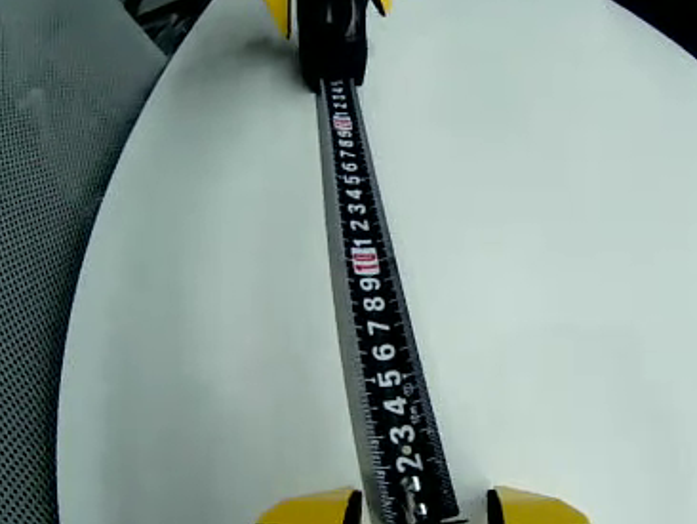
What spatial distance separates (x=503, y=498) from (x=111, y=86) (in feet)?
1.225

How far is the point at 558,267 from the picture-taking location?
0.166m

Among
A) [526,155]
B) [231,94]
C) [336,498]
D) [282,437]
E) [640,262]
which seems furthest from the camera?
[231,94]

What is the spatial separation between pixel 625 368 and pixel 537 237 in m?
0.074

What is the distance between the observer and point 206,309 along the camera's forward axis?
172 millimetres

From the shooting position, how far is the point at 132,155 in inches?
9.84

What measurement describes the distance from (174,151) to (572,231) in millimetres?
242

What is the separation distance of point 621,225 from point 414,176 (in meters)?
0.114

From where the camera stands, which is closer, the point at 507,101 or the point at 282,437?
the point at 282,437

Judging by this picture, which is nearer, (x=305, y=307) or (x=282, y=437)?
(x=282, y=437)

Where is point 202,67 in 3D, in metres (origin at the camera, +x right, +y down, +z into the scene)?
(-0.134, -0.173, 0.315)

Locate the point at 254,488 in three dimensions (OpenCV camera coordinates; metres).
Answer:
(-0.037, 0.080, 0.127)

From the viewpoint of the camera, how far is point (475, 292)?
16.3 cm

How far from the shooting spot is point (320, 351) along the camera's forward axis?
15.5 cm

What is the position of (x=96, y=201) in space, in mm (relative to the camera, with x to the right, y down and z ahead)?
(-183, -47, 248)

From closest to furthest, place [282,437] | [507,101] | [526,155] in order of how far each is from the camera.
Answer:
[282,437]
[526,155]
[507,101]

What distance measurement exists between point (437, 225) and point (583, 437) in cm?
11.4

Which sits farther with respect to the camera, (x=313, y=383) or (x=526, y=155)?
(x=526, y=155)

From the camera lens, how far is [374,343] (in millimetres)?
146

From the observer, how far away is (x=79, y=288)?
0.620 ft

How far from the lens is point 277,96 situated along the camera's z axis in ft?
0.870

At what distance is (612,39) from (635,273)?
0.334 meters

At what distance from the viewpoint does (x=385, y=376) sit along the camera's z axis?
0.138 meters
